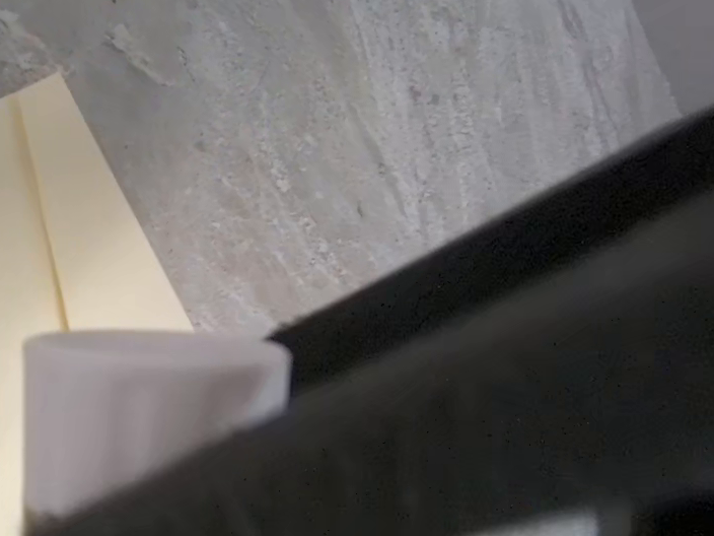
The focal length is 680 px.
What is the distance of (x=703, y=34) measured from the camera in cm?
56.8

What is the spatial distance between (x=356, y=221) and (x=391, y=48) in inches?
3.12

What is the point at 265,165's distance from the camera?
0.253 m

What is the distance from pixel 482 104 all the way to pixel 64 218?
229 mm

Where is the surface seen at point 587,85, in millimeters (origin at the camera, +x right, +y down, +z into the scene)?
(108, -83, 449)

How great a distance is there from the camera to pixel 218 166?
235 mm

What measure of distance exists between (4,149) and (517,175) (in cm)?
25.8

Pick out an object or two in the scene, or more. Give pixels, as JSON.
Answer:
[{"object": "white tube", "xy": [141, 442]}]

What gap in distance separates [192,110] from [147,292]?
0.210 ft

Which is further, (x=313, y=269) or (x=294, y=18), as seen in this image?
(x=294, y=18)

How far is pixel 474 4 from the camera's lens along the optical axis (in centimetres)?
37.9

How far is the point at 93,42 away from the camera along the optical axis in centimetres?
20.9

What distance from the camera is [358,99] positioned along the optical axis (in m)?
0.300

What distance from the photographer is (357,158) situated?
0.958 ft

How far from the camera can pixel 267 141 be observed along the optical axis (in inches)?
10.08

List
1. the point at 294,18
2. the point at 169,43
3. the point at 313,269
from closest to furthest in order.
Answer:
the point at 169,43, the point at 313,269, the point at 294,18

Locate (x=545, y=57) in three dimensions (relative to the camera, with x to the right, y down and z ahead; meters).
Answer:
(0.082, -0.093, 0.420)
